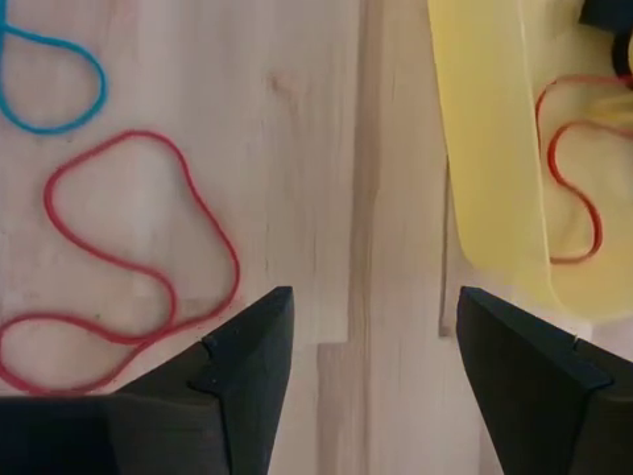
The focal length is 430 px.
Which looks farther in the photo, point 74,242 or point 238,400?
point 74,242

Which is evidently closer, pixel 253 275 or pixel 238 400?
pixel 238 400

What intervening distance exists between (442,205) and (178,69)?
4.89 inches

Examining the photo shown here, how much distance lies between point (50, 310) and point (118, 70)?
0.307 feet

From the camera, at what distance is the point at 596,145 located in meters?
0.206

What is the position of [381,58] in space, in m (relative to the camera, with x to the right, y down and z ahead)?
(0.029, -0.078, 0.185)

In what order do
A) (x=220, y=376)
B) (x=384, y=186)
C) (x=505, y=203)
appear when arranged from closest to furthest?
(x=220, y=376) → (x=505, y=203) → (x=384, y=186)

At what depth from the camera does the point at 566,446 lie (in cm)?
6.6

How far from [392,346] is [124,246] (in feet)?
0.390

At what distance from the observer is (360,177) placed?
7.31 inches

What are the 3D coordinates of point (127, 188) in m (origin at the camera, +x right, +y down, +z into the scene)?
(-0.072, -0.019, 0.169)

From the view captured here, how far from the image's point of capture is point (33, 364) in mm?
165

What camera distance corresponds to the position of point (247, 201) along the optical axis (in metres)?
0.177

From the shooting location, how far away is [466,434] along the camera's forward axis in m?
0.200

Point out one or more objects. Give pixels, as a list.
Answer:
- red rubber band (120, 251)

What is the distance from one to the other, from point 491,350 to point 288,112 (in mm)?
127

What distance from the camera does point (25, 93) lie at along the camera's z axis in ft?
0.529

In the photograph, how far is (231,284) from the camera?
0.177m
